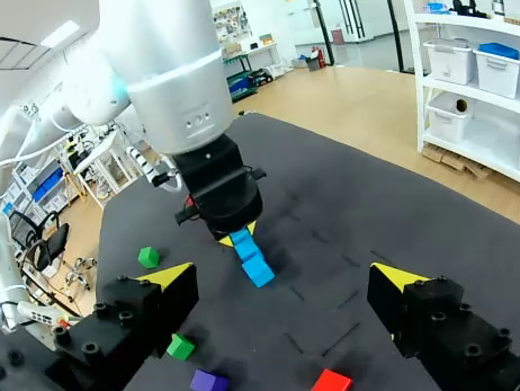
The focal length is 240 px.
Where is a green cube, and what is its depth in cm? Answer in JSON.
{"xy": [179, 348], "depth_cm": 23.2}
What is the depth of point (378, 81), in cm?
291.7
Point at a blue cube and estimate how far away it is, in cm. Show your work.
Location: (257, 269)
Edge pixels: (250, 259), (266, 283)
Apparent size = sqrt((266 - 250)^2 + (283 - 259)^2) = 29 px
Real size ≈ 4.0 cm
Distance = focal length * real size / apparent size = 240 * 4.0 / 29 = 33.1 cm
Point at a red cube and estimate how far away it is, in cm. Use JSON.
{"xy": [332, 385], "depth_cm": 16.7}
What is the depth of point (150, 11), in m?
0.118
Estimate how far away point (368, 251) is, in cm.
31.5
